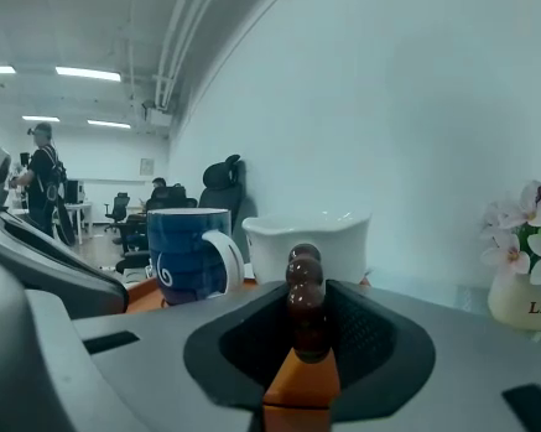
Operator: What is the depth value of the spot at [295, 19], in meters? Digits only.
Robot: 0.572
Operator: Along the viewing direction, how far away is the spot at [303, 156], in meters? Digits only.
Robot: 0.568
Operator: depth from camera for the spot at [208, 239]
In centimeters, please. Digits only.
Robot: 15.3
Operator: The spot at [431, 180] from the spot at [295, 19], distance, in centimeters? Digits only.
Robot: 89.6
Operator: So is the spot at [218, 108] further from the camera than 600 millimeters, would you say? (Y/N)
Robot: Y
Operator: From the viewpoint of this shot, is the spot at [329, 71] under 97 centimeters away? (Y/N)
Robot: Y
